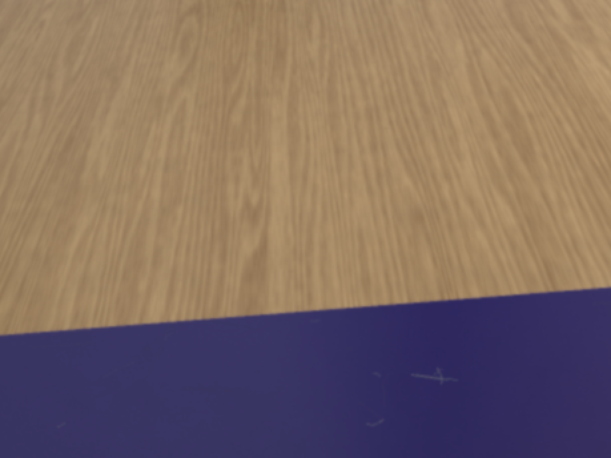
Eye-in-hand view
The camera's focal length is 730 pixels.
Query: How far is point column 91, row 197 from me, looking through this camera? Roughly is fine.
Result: Roughly 1.69 m.
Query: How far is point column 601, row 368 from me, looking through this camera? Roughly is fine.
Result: Roughly 0.32 m.
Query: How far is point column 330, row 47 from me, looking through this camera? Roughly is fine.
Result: Roughly 2.14 m.
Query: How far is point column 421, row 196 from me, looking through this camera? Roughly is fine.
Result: Roughly 1.59 m.
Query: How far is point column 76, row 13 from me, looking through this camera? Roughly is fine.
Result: Roughly 2.50 m.
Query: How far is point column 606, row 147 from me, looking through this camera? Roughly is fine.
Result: Roughly 1.66 m.
